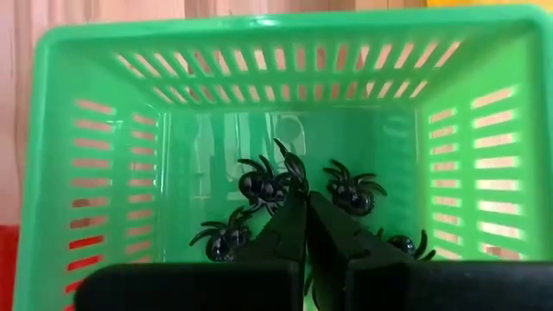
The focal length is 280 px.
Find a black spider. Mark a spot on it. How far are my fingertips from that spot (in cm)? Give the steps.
Where the fingertips would meet: pixel (308, 202), depth ≈ 10.9 cm
Black spider: pixel (229, 234), depth ≈ 13.1 cm
Forward = object depth - fingertip depth = 13.1 - 10.9 = 2.2 cm
Right of the fingertips ≈ -3.5 cm
Down from the fingertips ≈ 1.9 cm
Distance = sqrt(forward^2 + right^2 + down^2) = sqrt(2.2^2 + (-3.5)^2 + 1.9^2) = 4.5 cm
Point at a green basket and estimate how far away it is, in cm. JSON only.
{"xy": [403, 93], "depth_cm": 12.3}
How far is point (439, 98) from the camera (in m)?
0.120
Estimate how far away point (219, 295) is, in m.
0.035
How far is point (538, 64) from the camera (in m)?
0.076
